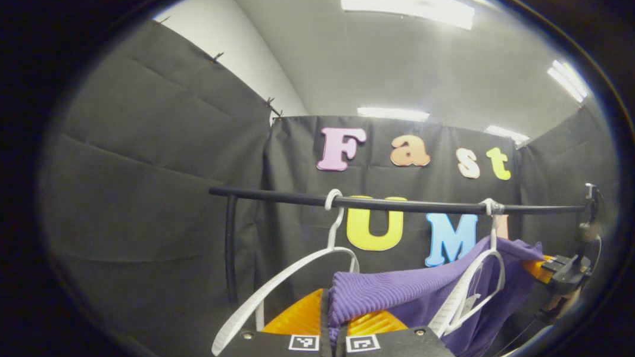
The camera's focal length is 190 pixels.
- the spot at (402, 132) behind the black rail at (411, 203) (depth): 877 millimetres
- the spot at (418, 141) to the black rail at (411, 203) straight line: 1022 millimetres
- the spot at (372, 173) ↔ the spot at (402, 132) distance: 430 millimetres
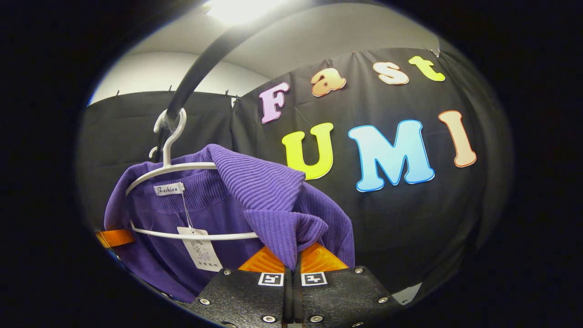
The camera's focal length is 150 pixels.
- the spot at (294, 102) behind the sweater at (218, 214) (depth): 766 millimetres
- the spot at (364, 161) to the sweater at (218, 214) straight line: 631 millimetres
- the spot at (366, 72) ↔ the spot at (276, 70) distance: 2409 millimetres
